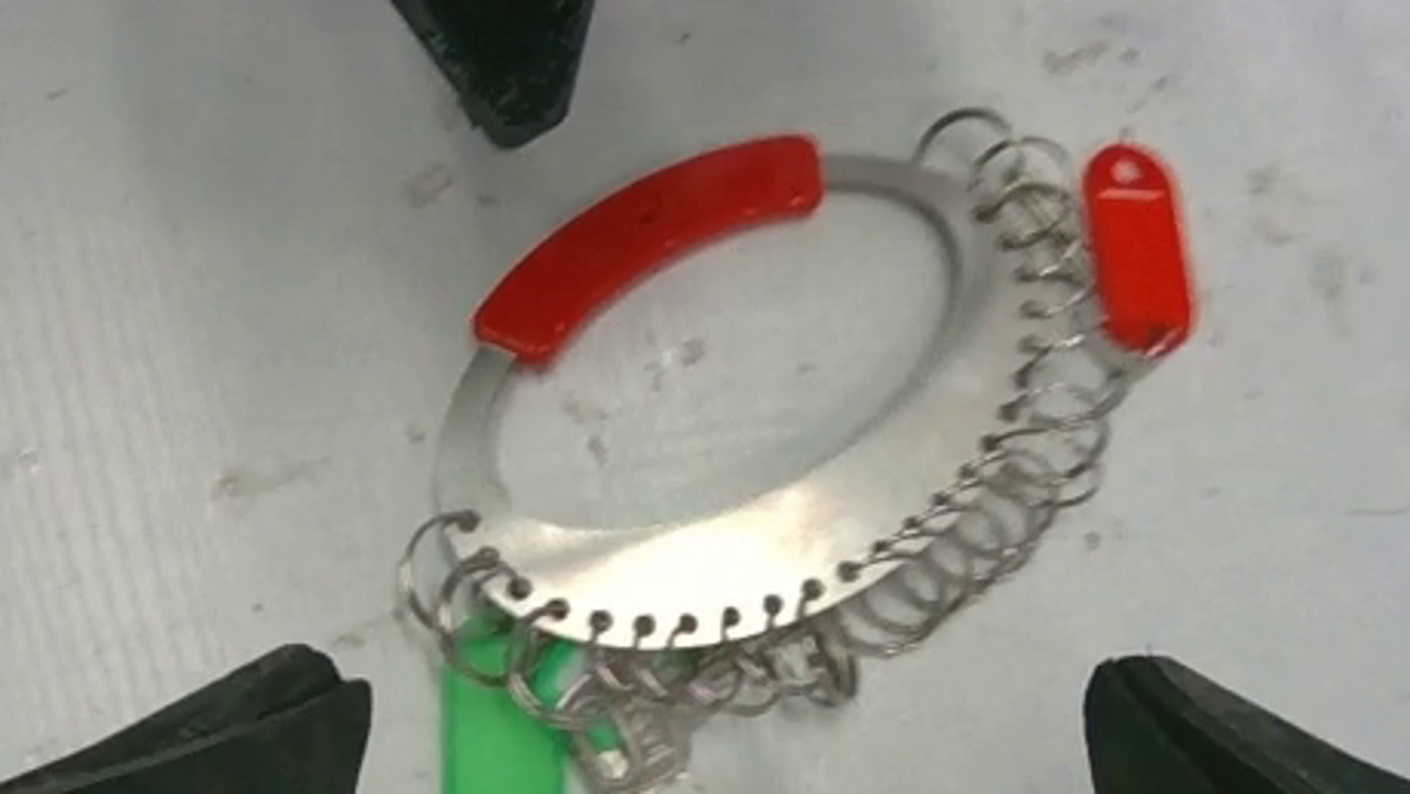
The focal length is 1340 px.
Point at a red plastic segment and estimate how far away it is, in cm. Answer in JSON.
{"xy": [740, 188], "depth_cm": 27.4}
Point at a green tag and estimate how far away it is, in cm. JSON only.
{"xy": [507, 749], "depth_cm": 24.6}
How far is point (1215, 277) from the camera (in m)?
0.294
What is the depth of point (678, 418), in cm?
26.7
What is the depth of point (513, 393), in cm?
26.2
